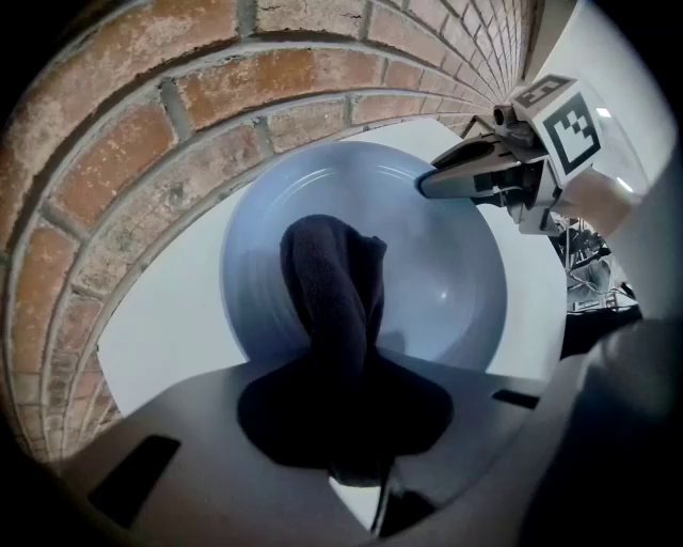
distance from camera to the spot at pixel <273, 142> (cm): 13.9
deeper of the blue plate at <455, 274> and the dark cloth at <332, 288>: blue plate
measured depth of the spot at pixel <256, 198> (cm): 11.6
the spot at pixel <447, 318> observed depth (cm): 14.4
